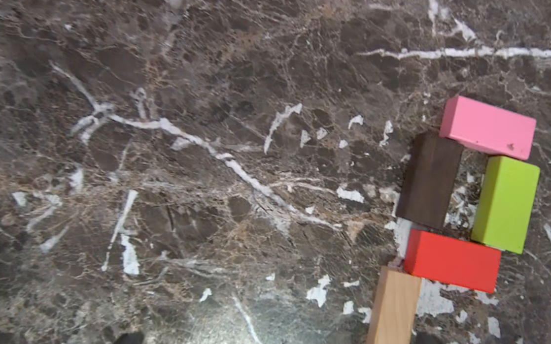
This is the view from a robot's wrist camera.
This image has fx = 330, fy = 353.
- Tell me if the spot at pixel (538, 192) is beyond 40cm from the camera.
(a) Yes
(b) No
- (b) No
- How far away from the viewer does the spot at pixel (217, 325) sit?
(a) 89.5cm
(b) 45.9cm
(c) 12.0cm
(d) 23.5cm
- (d) 23.5cm
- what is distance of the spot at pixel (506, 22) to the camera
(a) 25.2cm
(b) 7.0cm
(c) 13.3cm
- (a) 25.2cm
